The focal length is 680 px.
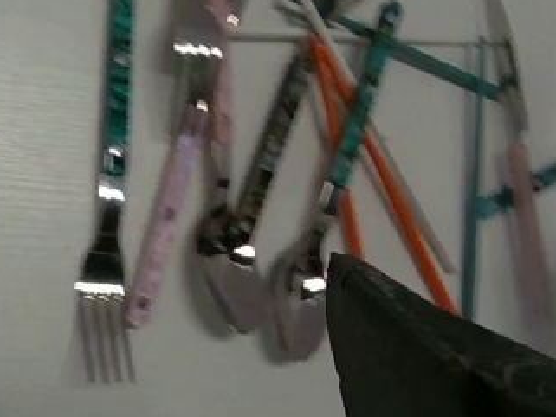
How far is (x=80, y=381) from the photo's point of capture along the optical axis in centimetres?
31.4

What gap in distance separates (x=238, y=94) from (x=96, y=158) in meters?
0.09

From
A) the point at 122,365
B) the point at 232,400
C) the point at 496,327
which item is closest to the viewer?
the point at 122,365

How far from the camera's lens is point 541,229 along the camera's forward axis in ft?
1.63

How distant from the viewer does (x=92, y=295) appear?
31.7 centimetres

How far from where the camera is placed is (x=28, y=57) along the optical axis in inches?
12.29

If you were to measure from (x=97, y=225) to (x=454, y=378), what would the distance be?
258 millimetres

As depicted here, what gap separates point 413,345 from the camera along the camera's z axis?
0.10 meters

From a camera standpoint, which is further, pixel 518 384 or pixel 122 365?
pixel 122 365

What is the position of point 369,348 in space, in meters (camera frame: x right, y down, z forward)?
(0.015, 0.024, 0.122)

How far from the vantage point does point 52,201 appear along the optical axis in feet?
1.03

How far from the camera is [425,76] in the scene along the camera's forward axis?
45.1 cm

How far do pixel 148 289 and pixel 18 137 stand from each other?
97 mm

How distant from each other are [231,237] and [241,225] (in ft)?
0.04

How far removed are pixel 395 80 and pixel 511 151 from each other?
0.10 meters

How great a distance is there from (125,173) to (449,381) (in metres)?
0.26

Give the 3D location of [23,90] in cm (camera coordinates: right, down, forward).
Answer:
(-12.1, -5.7, 31.0)

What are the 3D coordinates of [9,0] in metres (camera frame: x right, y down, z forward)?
(-0.129, -0.101, 0.309)

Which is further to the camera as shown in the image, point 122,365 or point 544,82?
point 544,82

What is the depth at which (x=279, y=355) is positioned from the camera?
14.76 inches

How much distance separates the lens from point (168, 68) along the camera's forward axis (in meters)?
0.35

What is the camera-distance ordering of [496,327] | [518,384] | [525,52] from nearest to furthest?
[518,384] < [496,327] < [525,52]

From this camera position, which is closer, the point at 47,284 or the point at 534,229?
the point at 47,284
